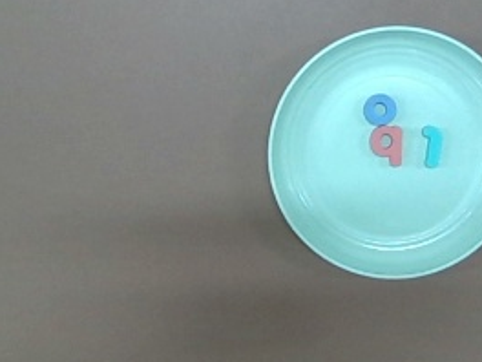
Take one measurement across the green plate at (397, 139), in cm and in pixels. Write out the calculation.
Actual size: about 19.5 cm
Edges: (396, 28), (396, 278)
Size in pixels = 278 - 28 = 250 px
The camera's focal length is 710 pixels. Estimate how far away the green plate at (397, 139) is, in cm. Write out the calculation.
Distance = focal length * actual size / size in pixels = 710 * 19.5 / 250 = 55.4 cm
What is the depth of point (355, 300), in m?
0.586
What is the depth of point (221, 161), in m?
0.575
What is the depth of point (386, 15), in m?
0.557
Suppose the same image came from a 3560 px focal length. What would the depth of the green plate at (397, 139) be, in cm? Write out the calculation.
Distance = focal length * actual size / size in pixels = 3560 * 19.5 / 250 = 277.7 cm
